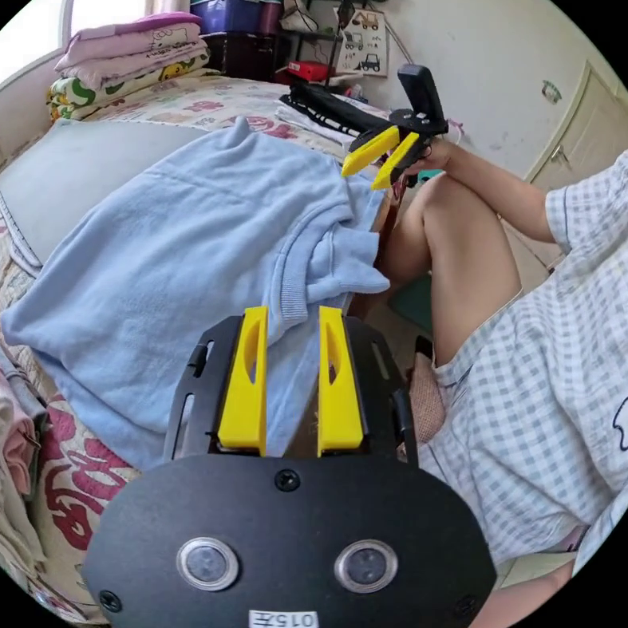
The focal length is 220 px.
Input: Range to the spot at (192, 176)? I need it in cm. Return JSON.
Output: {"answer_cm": 30.9}
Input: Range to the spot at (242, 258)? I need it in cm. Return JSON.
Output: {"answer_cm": 25.8}
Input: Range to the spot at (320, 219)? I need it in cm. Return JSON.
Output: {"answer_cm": 32.2}
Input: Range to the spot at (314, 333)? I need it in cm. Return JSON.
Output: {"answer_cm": 23.7}
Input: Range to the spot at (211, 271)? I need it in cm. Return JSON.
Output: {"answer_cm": 24.1}
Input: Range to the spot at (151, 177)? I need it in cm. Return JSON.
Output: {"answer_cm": 29.0}
